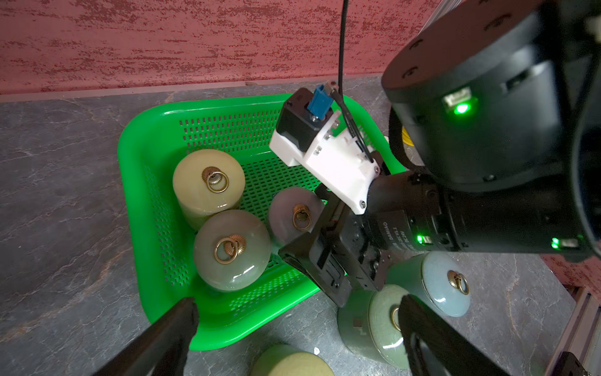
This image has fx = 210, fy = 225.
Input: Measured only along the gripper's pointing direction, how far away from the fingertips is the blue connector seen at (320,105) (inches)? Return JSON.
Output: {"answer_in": 3.7}
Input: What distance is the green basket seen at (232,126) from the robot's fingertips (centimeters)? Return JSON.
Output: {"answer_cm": 28.9}
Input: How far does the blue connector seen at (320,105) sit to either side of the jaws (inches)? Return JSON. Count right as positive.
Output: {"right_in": 0.6}
